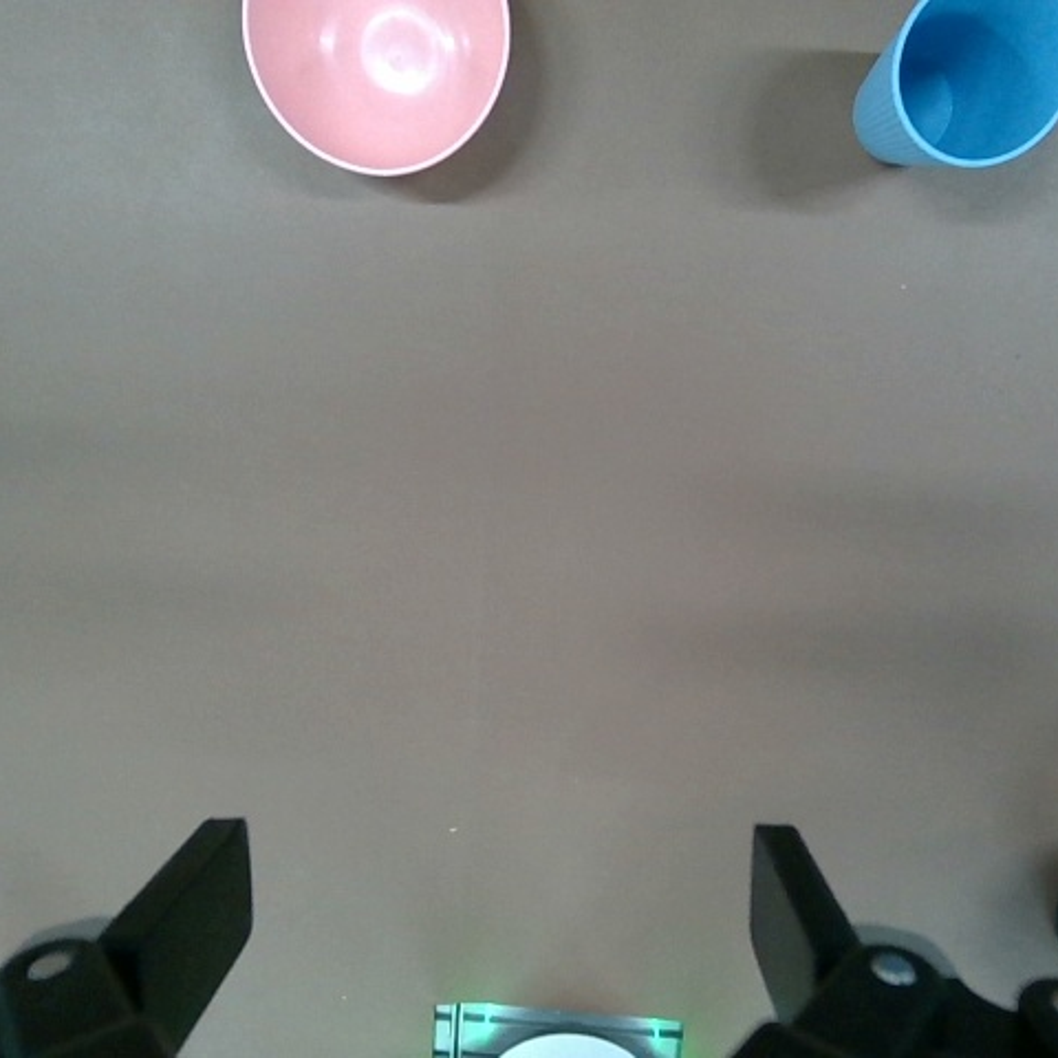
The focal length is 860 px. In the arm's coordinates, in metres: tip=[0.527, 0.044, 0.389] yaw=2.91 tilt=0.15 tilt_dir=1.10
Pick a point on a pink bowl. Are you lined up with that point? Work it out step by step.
Pink bowl: pixel (380, 87)
Going straight down, the gripper lands at: (563, 466)
Error right in the picture ≈ -0.099 m
Error up in the picture ≈ 0.217 m
Picture right, in the arm's axes = (cos(yaw), sin(yaw)) = (cos(2.91), sin(2.91)) = (-0.973, 0.230)
Picture up, in the arm's axes = (-sin(yaw), cos(yaw)) = (-0.230, -0.973)
Move = error right × picture right + error up × picture up = -0.099 × (-0.973, 0.230) + 0.217 × (-0.230, -0.973) = (0.046, -0.234) m
New position = tip + move = (0.527, 0.044) + (0.046, -0.234) = (0.573, -0.190) m
Length of the move = √(0.046² + (-0.234)²) = 0.238 m
Lined up (within 0.02 m)? 0.238 ≥ 0.02, so no
